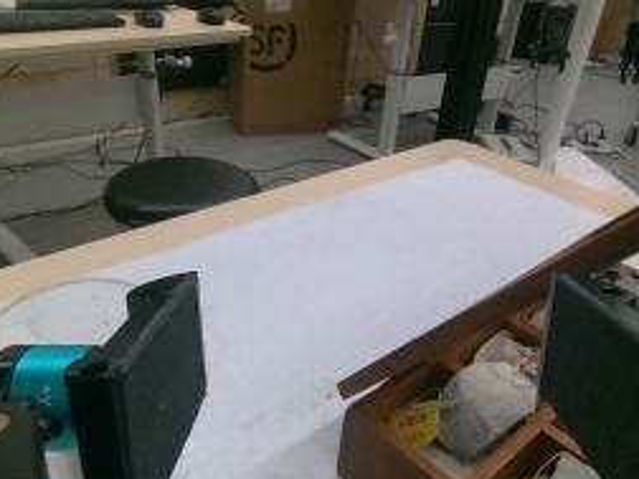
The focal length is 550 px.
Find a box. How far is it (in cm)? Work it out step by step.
Location: (285, 62)
Edges: (229, 67), (346, 67)
Apparent size = 346 − 229 = 117 px
True size ≈ 55.6 cm
Depth = focal length × true size ÷ apparent size = 550 × 55.6 ÷ 117 = 261.4 cm
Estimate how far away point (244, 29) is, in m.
1.520
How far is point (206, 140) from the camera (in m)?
2.536
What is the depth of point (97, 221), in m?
1.832
